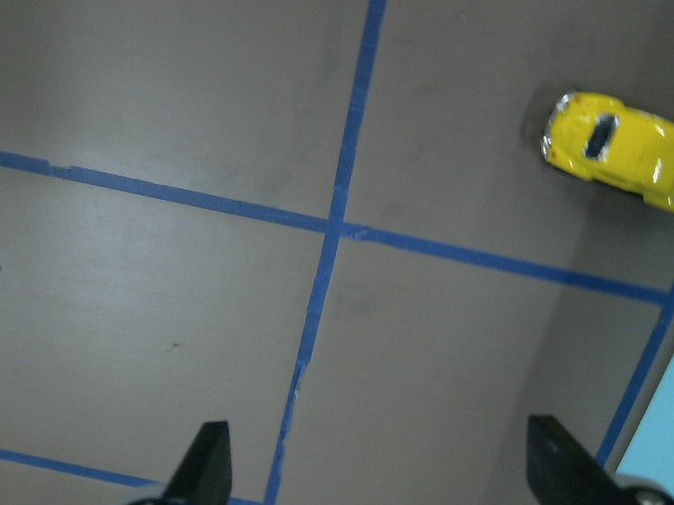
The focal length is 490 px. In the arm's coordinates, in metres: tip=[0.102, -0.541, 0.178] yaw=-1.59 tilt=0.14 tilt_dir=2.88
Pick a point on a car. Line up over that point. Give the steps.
Car: pixel (605, 141)
Spot straight below the gripper: (366, 277)
Offset right in the picture ~ 0.136 m
Offset up in the picture ~ 0.089 m
Picture right, in the arm's axes = (cos(yaw), sin(yaw)) = (cos(-1.59), sin(-1.59)) = (-0.019, -1.000)
Picture up, in the arm's axes = (-sin(yaw), cos(yaw)) = (1.000, -0.019)
Move = offset right * picture right + offset up * picture up = 0.136 * (-0.019, -1.000) + 0.089 * (1.000, -0.019) = (0.086, -0.138) m
Target = tip + move = (0.102, -0.541) + (0.086, -0.138) = (0.188, -0.679) m
Length of the move = sqrt(0.086**2 + (-0.138)**2) = 0.163 m
Lined up before moving (within 0.02 m)? 0.163 >= 0.02, so no
